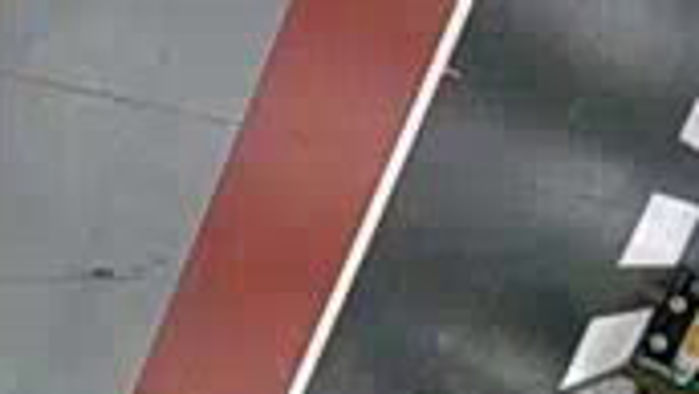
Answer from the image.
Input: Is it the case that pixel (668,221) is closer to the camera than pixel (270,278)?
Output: No
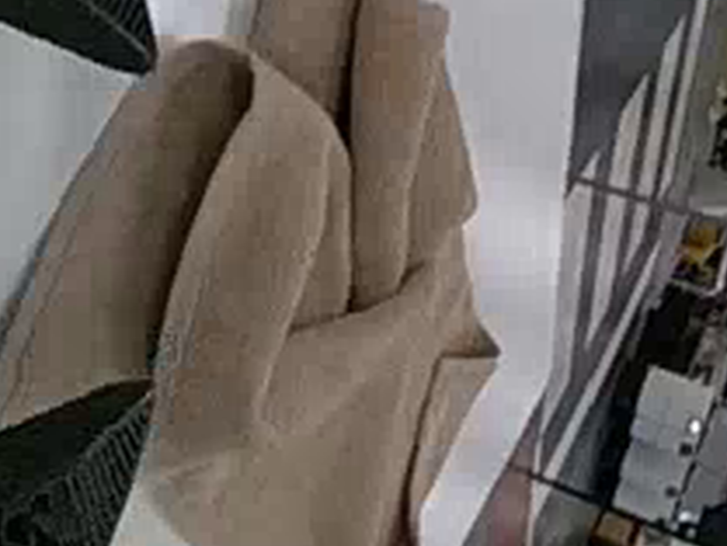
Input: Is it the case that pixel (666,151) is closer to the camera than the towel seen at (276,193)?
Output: No
